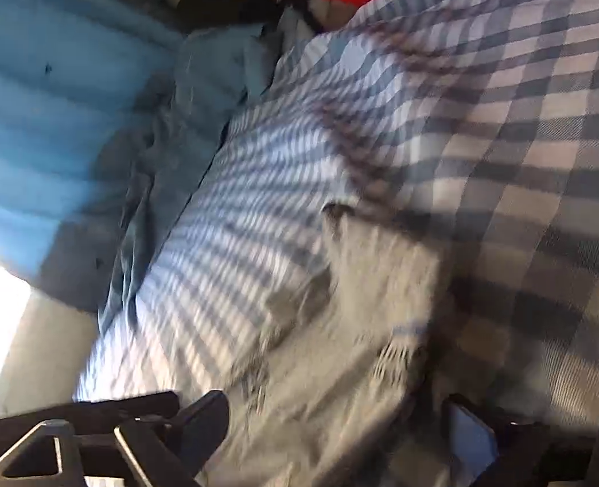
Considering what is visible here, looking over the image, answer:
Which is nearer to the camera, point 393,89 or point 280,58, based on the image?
point 393,89

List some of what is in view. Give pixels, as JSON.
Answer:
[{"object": "grey pants", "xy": [330, 350]}]

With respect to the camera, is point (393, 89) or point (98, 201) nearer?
point (393, 89)

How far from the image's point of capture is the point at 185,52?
1.08 meters

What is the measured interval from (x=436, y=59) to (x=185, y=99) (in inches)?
37.55

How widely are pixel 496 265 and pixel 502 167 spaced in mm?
54

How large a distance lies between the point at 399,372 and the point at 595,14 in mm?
225

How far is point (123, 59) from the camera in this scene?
122.2 centimetres

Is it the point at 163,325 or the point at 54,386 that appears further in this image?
the point at 54,386

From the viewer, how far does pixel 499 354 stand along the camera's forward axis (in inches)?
5.43

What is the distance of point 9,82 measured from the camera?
1093mm

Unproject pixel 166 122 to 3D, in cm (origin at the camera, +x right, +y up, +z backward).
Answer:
(-41.6, 38.4, -126.1)

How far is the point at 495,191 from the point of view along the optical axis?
0.18 metres

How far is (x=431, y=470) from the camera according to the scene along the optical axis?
12.1 centimetres

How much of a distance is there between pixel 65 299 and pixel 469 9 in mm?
1299

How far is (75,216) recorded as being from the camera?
125.2 centimetres

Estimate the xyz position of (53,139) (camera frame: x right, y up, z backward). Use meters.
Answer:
(-0.785, 0.352, -1.186)

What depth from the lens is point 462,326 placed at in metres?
0.15
